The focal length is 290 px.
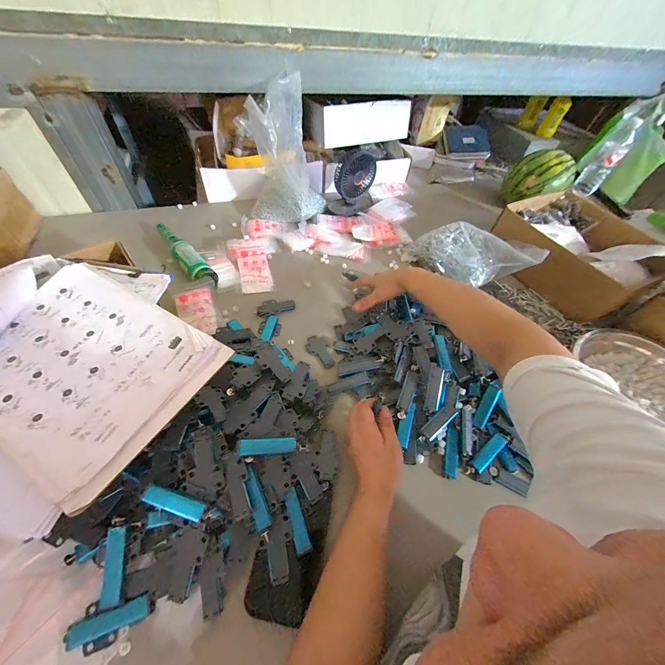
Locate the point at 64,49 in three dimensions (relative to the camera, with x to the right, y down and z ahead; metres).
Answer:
(-0.502, -0.531, 0.537)

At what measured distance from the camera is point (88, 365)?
1.214 feet

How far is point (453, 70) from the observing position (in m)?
0.742

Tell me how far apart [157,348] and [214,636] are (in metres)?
0.340

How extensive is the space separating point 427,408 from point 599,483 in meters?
0.287

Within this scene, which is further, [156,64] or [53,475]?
[156,64]

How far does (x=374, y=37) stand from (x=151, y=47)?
478mm

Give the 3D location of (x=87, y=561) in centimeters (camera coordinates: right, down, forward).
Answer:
(-29.5, 27.6, 34.4)

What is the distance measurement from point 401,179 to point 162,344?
896mm

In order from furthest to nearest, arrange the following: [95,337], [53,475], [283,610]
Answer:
1. [95,337]
2. [283,610]
3. [53,475]

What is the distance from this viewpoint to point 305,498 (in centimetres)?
38.5

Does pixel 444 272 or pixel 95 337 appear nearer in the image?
pixel 95 337

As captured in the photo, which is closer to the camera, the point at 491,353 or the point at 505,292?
the point at 491,353

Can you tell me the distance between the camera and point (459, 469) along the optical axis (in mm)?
439

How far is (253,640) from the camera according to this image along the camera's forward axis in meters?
0.314

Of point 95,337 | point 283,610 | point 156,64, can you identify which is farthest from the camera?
point 156,64

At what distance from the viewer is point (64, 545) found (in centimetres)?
34.0

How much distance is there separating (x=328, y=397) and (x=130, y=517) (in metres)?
0.300

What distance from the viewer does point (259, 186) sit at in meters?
0.806

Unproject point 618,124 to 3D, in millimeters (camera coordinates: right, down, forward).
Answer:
(1035, -751, 1035)

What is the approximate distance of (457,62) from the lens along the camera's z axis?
730 mm

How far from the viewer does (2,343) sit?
37.7cm

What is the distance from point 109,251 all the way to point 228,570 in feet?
1.905
